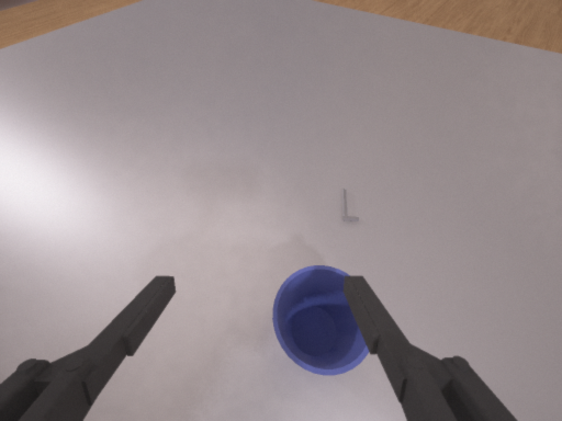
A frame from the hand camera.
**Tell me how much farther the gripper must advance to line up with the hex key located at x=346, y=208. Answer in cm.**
16.5 cm

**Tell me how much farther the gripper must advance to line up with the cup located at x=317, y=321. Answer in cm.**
7.0 cm

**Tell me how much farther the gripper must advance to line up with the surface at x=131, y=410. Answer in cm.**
2.7 cm

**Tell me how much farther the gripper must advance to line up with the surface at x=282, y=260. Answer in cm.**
12.2 cm

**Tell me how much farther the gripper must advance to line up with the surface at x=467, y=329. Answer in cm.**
6.3 cm

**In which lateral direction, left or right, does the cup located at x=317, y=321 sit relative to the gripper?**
Right

